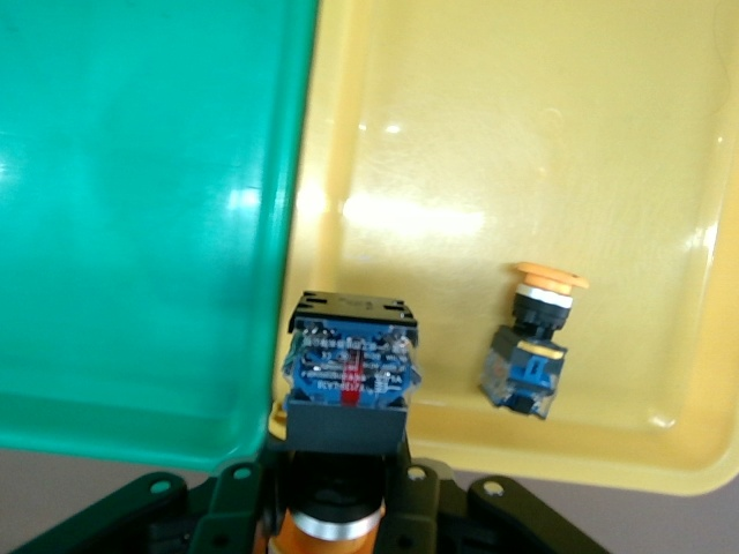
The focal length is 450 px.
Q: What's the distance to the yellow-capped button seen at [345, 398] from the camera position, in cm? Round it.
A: 12 cm.
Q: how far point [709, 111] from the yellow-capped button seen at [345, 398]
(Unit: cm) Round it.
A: 27 cm.
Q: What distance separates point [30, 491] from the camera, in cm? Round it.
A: 26 cm.
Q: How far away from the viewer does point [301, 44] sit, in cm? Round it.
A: 23 cm.
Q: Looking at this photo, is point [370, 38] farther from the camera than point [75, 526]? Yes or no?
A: Yes.
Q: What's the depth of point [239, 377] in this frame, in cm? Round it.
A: 25 cm.
